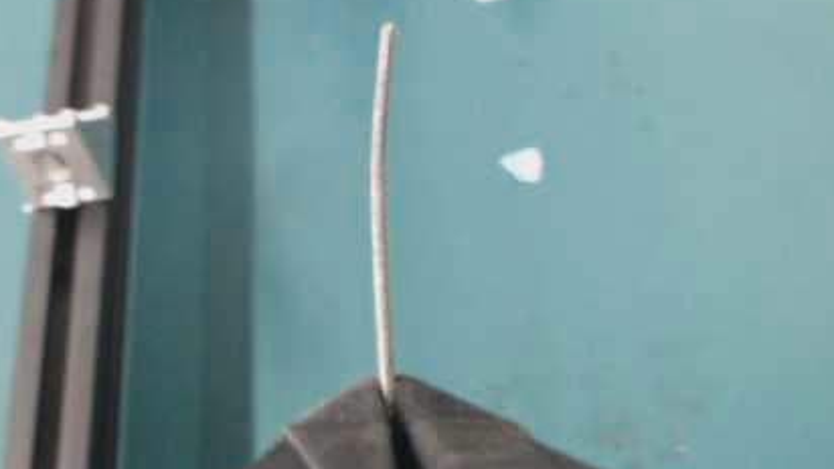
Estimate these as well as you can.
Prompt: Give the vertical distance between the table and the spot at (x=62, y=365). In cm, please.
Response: 3.2 centimetres.

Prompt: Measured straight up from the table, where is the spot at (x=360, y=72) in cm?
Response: 0.0 centimetres.

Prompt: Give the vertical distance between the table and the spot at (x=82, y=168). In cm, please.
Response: 4.9 centimetres.

